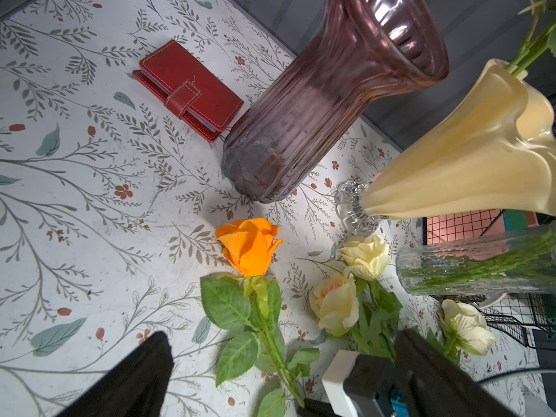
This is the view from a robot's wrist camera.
What's the along-axis gap between the gripper tips and the orange rose seen at <248, 246>? Answer: 12.0 cm
Which side of the fingers is the orange rose seen at <248, 246> on, and how far over? Answer: left by 3.0 cm
